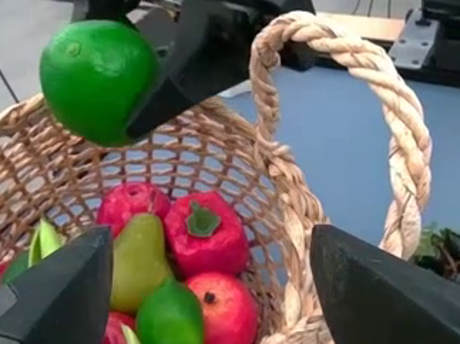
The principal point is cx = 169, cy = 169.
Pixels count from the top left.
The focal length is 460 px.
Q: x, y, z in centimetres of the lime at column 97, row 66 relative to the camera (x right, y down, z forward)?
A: (-3.5, -5.1, 22.7)
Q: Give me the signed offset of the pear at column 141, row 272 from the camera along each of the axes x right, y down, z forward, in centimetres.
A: (-2.2, 8.5, 38.1)
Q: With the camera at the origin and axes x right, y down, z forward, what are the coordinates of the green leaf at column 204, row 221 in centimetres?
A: (3.1, 4.5, 40.0)
